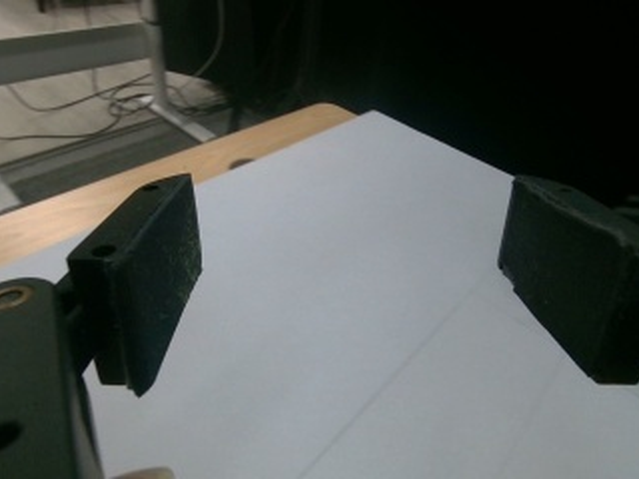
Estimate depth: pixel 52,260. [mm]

380 millimetres

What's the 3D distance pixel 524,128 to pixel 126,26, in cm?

156.3 centimetres

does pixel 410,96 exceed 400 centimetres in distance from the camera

no

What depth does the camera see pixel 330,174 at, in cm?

53.7 centimetres

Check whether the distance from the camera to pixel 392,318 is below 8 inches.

no

